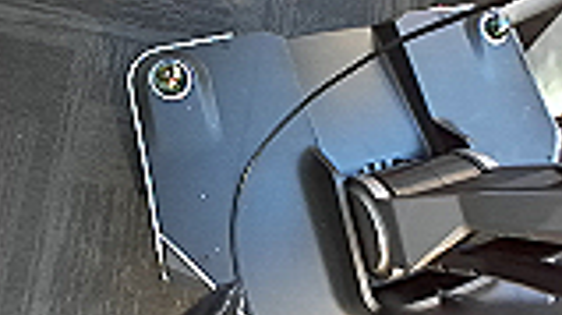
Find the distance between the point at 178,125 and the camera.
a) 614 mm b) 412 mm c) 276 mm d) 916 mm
b) 412 mm
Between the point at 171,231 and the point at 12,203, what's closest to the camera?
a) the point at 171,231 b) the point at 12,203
a) the point at 171,231
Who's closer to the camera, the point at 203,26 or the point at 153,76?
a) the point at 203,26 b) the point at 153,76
b) the point at 153,76
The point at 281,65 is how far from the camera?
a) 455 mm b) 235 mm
a) 455 mm
